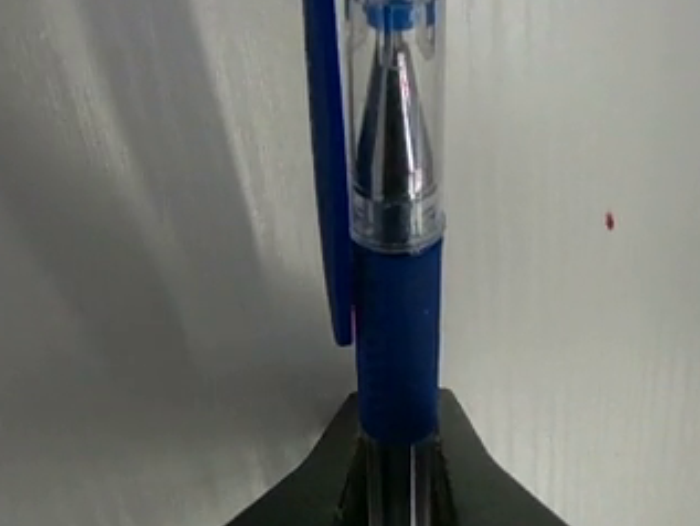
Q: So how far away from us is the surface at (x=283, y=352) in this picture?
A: 139 millimeters
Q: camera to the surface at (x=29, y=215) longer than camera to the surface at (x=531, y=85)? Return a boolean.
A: false
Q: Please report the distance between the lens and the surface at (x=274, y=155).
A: 128 millimeters
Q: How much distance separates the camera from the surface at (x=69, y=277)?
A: 119 millimeters
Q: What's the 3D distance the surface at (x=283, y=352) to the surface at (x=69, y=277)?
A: 36 millimeters
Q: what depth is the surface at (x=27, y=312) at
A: 118 millimeters
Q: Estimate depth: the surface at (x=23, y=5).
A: 106 millimeters
